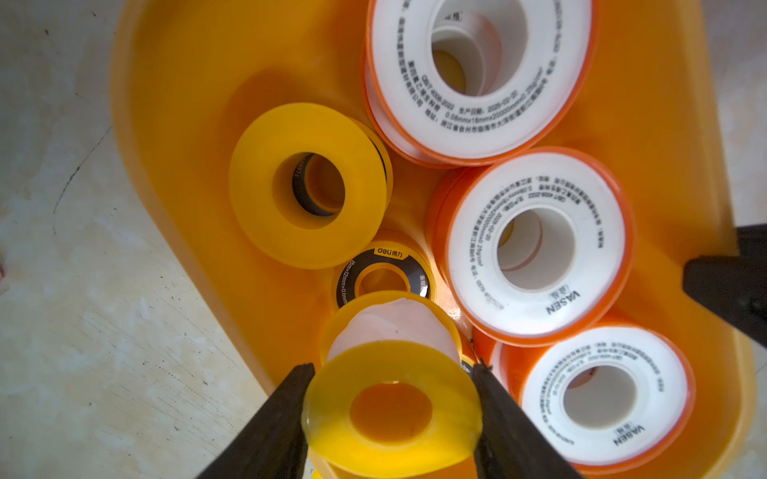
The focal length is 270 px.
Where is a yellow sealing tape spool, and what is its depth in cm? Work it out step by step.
Pixel: (310, 242)
Edges: (234, 149), (380, 222)
Apparent size = sqrt((380 - 234)**2 + (222 - 149)**2) = 163 px
True size ~ 5.8 cm
Depth = focal length * true size / apparent size = 270 * 5.8 / 163 = 9.6 cm
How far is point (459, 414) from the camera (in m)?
0.079
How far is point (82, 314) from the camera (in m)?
0.155
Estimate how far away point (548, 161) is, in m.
0.091
